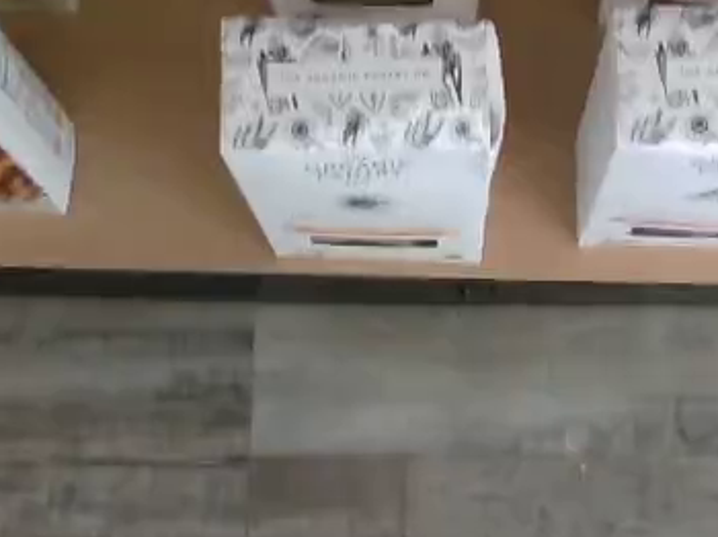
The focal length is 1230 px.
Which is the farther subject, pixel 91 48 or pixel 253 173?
pixel 91 48

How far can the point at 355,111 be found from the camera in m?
0.54

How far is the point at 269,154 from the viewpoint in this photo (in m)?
0.55

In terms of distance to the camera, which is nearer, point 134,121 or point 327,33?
point 327,33

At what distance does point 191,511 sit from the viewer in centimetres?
75.8

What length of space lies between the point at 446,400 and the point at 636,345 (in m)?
0.12

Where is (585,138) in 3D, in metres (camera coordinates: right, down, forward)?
(0.121, -0.070, 0.662)

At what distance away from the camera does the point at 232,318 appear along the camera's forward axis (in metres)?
0.79

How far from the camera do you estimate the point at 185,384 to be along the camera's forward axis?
2.561 feet

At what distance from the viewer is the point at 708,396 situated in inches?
29.61

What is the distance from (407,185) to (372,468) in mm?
238

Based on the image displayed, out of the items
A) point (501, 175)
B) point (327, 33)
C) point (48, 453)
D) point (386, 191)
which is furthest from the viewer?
point (48, 453)

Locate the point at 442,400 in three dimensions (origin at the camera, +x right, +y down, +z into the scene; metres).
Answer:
(0.052, 0.082, 0.765)

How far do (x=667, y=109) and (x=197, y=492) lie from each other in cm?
38.4

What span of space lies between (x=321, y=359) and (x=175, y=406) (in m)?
0.10

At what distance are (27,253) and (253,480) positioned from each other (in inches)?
7.51

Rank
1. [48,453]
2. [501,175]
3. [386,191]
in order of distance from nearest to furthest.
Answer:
1. [386,191]
2. [501,175]
3. [48,453]

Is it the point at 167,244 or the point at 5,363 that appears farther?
the point at 5,363

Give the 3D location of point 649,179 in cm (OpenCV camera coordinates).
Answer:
(13.6, -4.2, 57.9)

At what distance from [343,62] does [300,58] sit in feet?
0.06

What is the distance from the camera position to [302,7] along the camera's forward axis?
731 mm

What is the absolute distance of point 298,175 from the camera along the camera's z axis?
22.53 inches

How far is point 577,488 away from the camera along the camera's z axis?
0.74 meters
